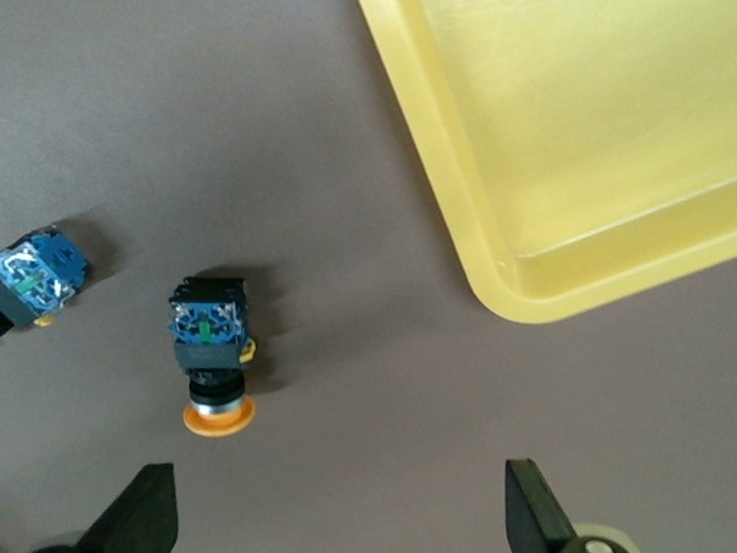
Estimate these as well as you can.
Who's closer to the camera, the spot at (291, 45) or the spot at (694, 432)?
spot at (291, 45)
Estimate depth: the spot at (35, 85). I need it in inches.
10.0
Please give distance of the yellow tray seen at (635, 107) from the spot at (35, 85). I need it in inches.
10.9
